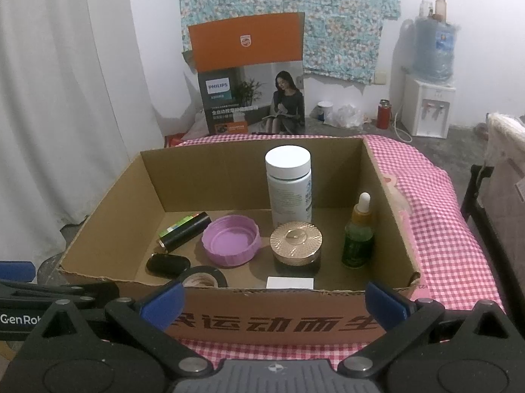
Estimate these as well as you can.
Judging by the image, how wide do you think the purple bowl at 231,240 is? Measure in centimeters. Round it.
7
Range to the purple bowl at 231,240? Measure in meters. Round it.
0.35
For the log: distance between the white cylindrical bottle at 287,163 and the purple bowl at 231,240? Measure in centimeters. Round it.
13
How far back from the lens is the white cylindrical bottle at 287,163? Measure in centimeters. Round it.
30
